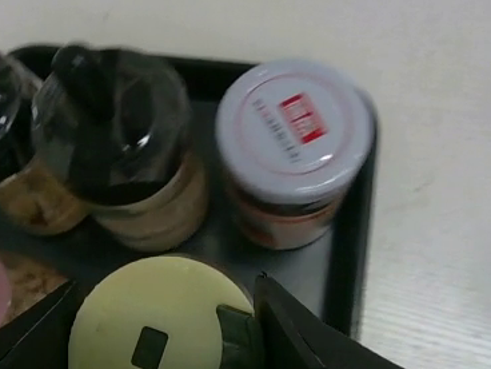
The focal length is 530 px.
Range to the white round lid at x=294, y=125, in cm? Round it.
21 centimetres
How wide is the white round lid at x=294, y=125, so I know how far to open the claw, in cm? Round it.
6 centimetres
